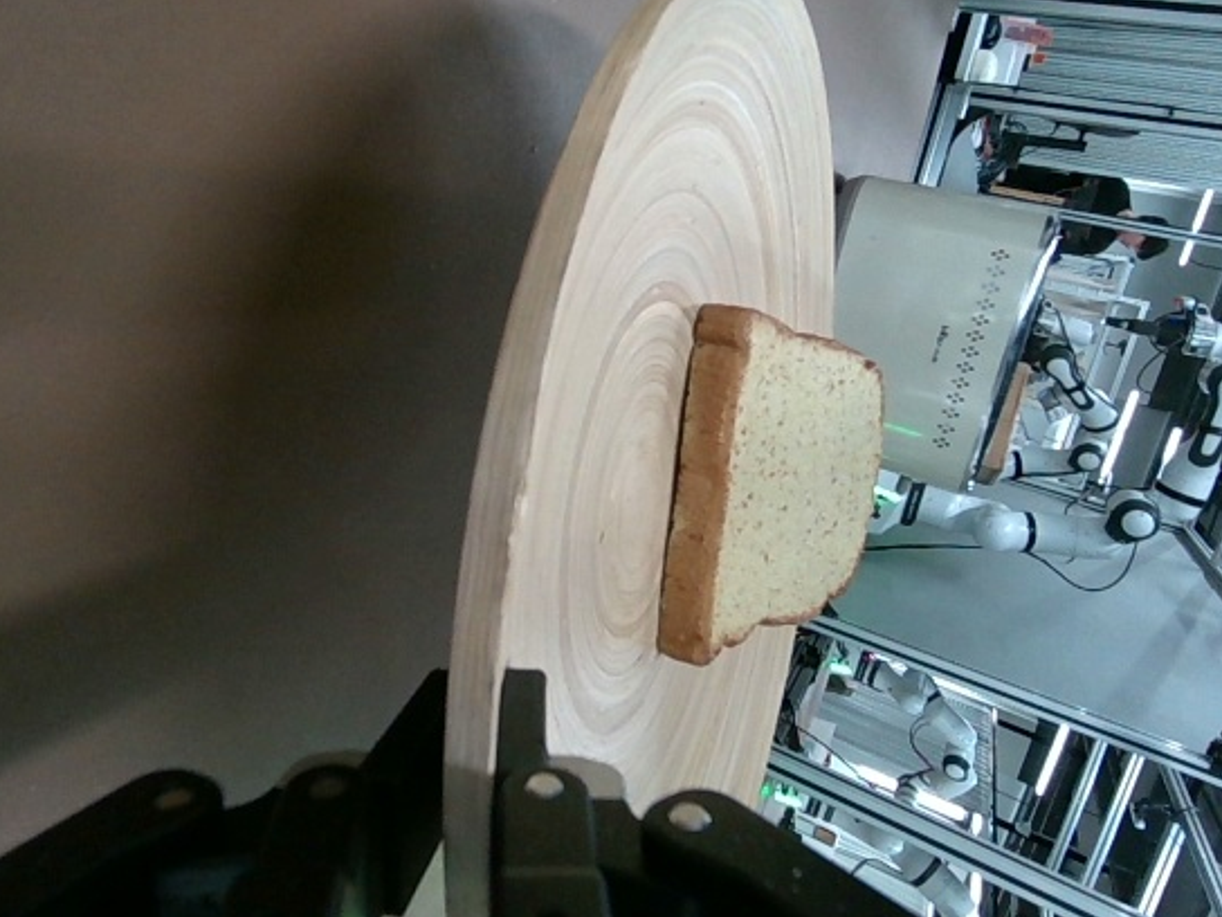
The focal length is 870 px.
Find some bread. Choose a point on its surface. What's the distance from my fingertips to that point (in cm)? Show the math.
Where the fingertips would meet: at (476, 721), depth ≈ 16.4 cm
Bread: at (769, 482), depth ≈ 28.6 cm
Ahead = object depth - fingertip depth = 28.6 - 16.4 = 12.2 cm
Right of the fingertips ≈ 8.9 cm
Down from the fingertips ≈ -3.3 cm
Total distance = sqrt(ahead^2 + right^2 + down^2) = sqrt(12.2^2 + 8.9^2 + (-3.3)^2) = 15.5 cm
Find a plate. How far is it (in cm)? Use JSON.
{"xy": [591, 430], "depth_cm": 20.6}
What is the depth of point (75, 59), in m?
0.144
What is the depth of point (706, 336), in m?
0.261
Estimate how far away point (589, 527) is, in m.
0.215
